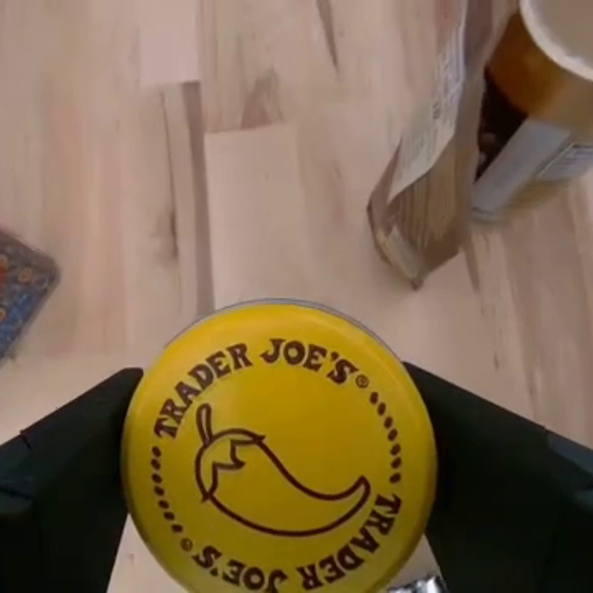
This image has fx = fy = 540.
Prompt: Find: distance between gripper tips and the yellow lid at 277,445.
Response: Straight-line range from the fingertips to the yellow lid at 277,445: 3.4 centimeters.

